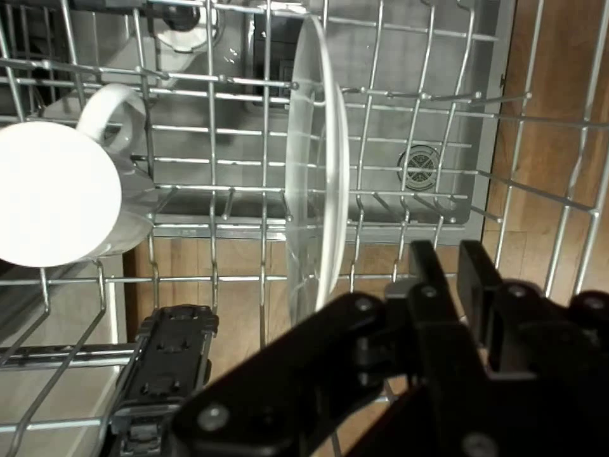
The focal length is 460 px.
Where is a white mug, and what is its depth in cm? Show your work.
Location: (58, 197)
Edge pixels: (44, 121), (70, 262)
Span in the image = sqrt((70 - 44)**2 + (262 - 121)**2) = 143 px
Physical span ~ 8.1 cm
Depth = focal length * physical span / span in the image = 460 * 8.1 / 143 = 26.1 cm
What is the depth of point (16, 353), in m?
0.343
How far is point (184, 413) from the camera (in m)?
0.084
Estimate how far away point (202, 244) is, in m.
1.000
